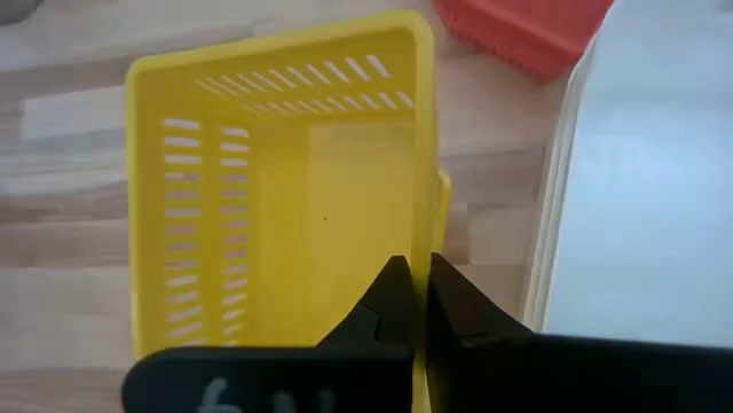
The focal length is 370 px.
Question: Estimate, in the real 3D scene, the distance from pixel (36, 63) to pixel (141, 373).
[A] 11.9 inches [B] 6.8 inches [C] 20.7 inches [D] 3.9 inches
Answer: C

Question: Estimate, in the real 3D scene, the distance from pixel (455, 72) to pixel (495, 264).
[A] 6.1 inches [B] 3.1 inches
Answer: A

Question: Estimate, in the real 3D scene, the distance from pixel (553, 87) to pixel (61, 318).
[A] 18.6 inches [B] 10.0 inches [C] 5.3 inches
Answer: A

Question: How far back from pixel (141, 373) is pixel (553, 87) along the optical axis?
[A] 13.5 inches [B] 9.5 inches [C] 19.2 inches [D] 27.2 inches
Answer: B

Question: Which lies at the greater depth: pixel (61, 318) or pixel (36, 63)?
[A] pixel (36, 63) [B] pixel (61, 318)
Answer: A

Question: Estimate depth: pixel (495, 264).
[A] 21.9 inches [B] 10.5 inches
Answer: B

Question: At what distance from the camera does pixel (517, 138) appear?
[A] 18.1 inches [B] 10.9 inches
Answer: B

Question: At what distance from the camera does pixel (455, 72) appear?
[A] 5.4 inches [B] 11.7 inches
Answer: B

